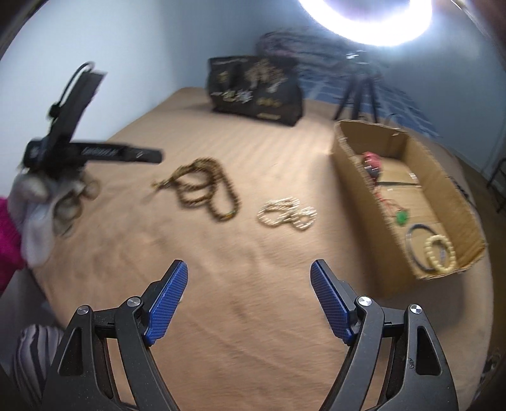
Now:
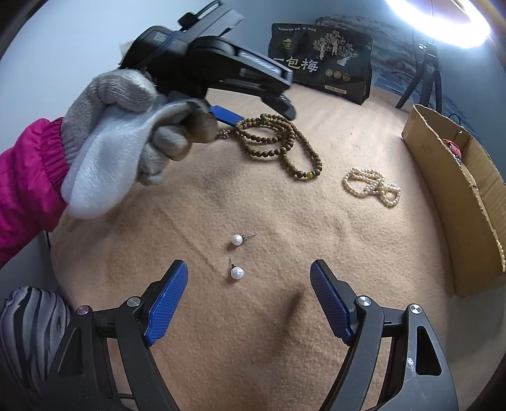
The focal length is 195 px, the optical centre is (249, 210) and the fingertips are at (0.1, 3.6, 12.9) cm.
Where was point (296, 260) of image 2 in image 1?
[218, 285]
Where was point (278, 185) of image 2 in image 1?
[205, 227]
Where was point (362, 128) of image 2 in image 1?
[287, 155]
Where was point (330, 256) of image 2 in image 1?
[245, 279]
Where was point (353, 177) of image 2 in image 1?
[267, 210]
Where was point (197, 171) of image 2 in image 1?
[146, 221]
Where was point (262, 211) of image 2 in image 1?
[192, 250]
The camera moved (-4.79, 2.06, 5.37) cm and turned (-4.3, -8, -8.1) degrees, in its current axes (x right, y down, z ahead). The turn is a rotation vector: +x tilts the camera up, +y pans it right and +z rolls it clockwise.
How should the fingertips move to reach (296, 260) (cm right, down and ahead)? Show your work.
In image 1: (218, 285)
Lens distortion: too large to triangulate
Depth ≈ 13.4 cm
Right of the camera ≈ 3.4 cm
Down from the camera ≈ 3.6 cm
Offset = (right, down, depth) - fingertips = (3.4, 3.6, 13.4) - (0.1, 3.6, 12.9) = (3.3, 0.0, 0.5) cm
Would closing now pinch that exact spot? maybe
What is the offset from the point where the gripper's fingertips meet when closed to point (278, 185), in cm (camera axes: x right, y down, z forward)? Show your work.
In image 1: (205, 227)
Lens distortion: small
With the camera's turn undone = (205, 227) rotated by (4.3, 8, 8.1) degrees = (232, 208)
Disparity in x = 232 - 278 = -46 px
Pixels from centre = 232 - 249 = -17 px
Depth = (focal length × move right - pixels from centre × move ahead) / disparity = (195 × (-4.79) - (-17) × 5.37) / (-46) = (-934.05 - (-91.29)) / (-46) = -842.76 / (-46) = 18.3 cm
Right of the camera = (x - centre x) × depth / focal length = (278 - 249) × 18.3 / 195 = 2.7 cm
Down from the camera = (y - centre y) × depth / focal length = (185 - 210) × 18.3 / 195 = -2.3 cm
Offset = (right, down, depth) - fingertips = (2.7, -2.3, 18.3) - (0.1, 3.6, 12.9) = (2.6, -5.9, 5.4) cm
Would closing now pinch that exact spot? no
